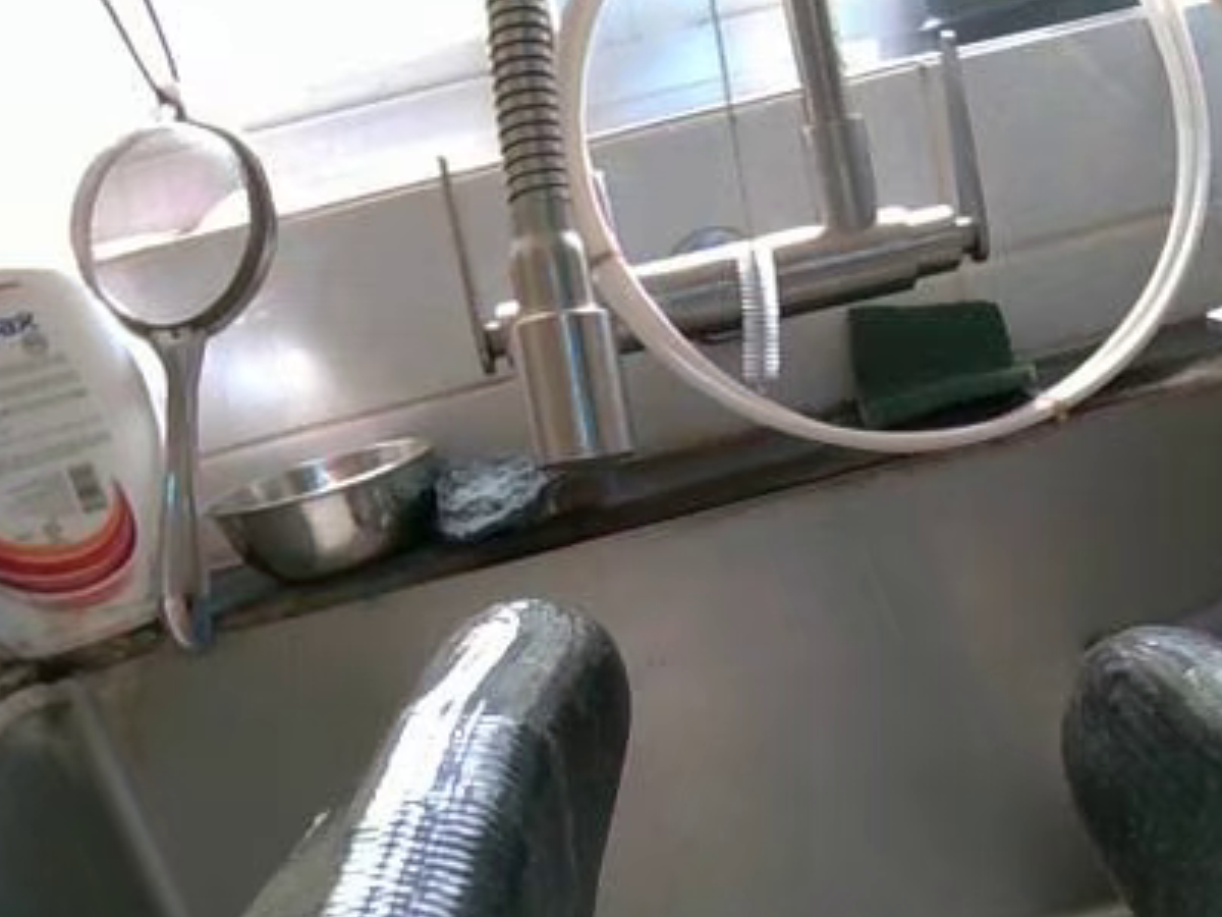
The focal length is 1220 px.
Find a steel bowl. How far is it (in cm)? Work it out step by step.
Pixel: (334, 515)
Opposite edges: (235, 546), (435, 479)
Span in pixels = √((435 − 235)² + (546 − 479)²) = 211 px
Real span ≈ 7.5 cm
Depth = focal length × real span / span in pixels = 1220 × 7.5 / 211 = 43.4 cm
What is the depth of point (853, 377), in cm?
48.8
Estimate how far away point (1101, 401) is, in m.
0.457
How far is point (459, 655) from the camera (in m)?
0.088
